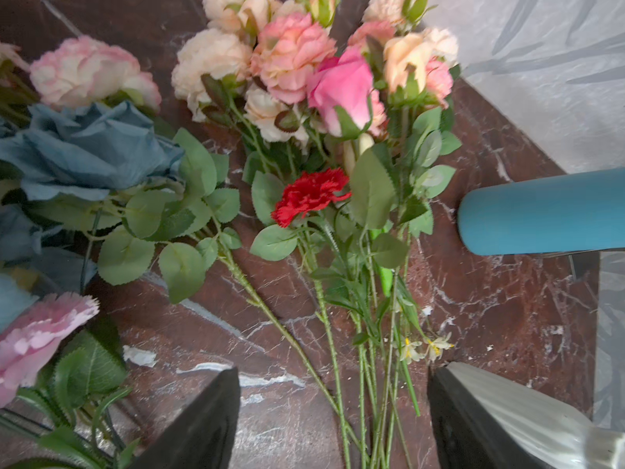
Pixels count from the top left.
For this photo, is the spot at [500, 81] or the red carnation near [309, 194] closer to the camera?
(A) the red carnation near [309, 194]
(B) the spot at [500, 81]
(A)
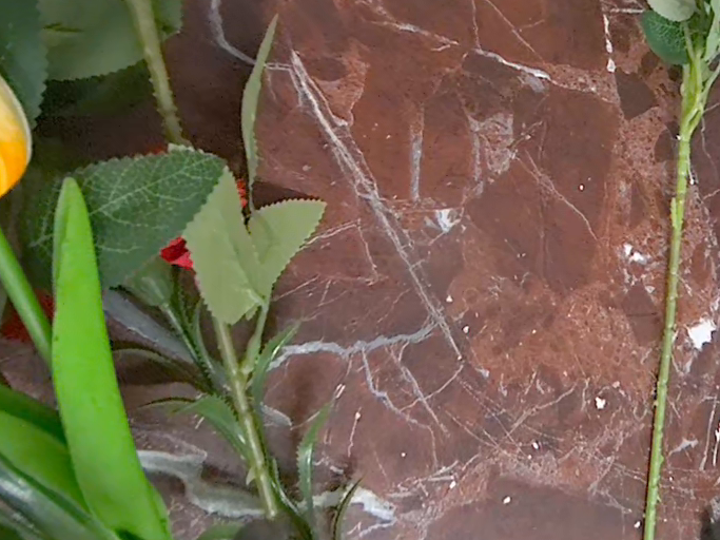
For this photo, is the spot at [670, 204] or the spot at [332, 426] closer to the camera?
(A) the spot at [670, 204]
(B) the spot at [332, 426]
(B)
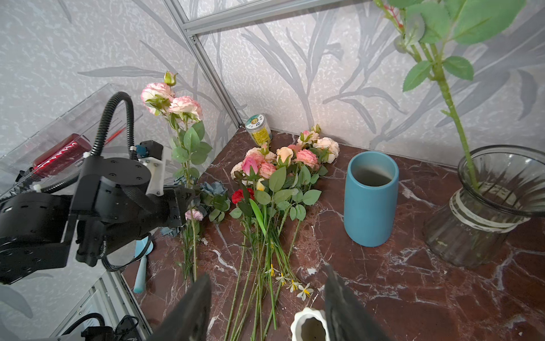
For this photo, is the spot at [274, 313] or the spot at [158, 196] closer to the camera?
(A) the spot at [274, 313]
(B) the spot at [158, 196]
(B)
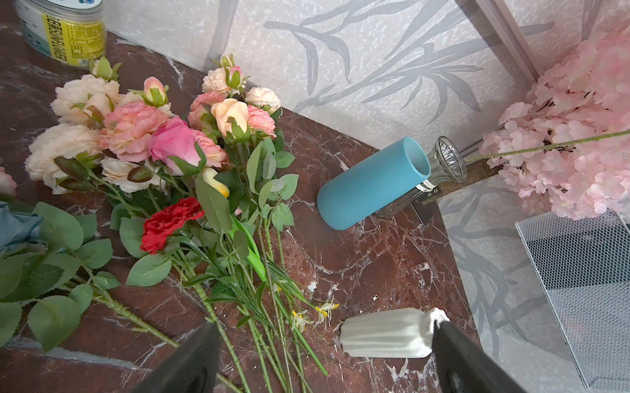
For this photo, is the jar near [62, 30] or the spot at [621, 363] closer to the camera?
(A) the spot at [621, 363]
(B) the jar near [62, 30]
(B)
